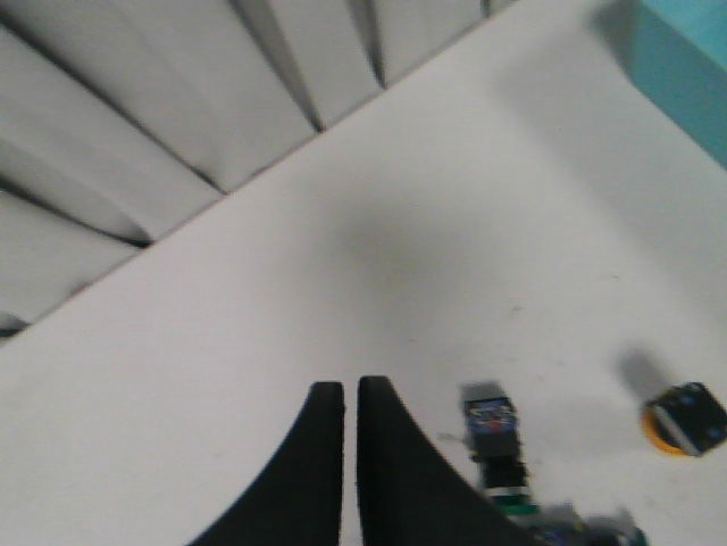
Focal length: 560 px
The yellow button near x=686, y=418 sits 340 millimeters from the camera.
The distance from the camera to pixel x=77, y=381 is 535 millimeters.
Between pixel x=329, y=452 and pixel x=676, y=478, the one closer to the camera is pixel x=329, y=452.
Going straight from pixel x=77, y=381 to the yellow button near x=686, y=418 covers 504 millimeters.
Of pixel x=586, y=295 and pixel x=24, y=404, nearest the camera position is pixel x=586, y=295.
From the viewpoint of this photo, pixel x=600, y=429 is 412 millimeters away.
